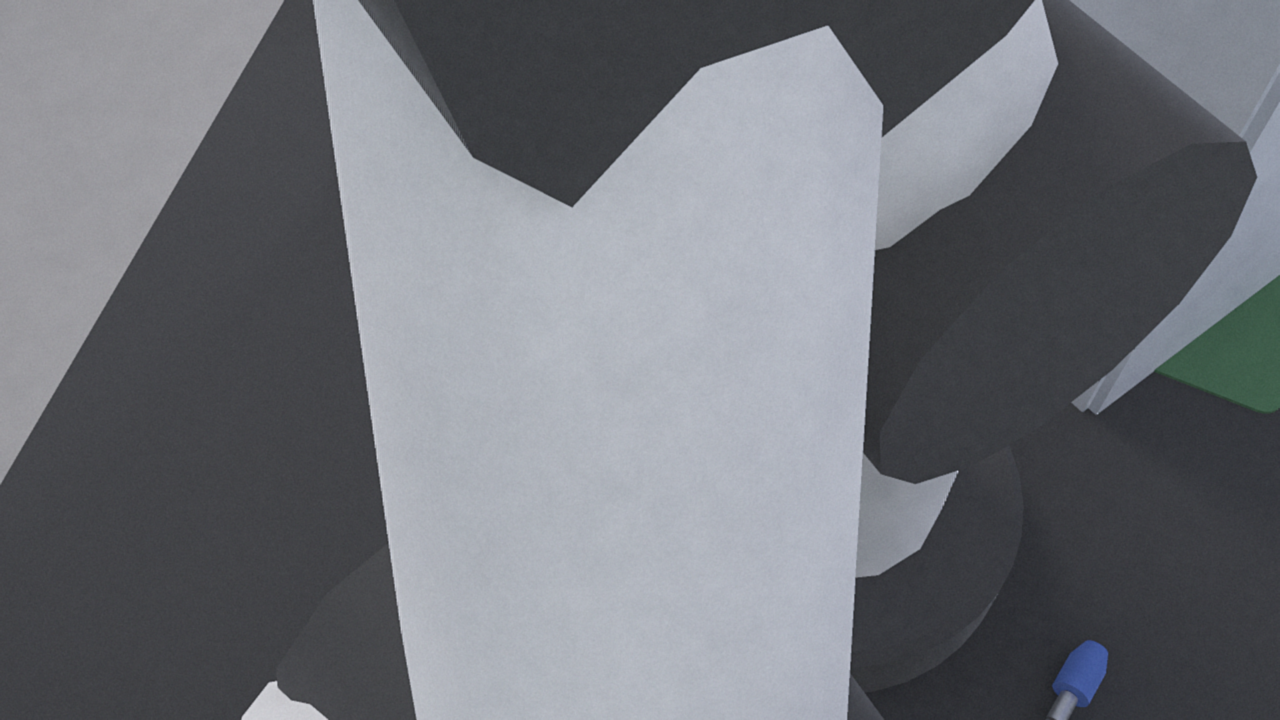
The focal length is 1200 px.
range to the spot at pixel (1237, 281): 483 millimetres
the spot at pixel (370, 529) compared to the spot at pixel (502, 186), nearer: the spot at pixel (502, 186)
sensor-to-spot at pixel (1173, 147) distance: 235 millimetres
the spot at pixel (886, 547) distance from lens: 393 millimetres
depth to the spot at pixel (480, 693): 185 millimetres
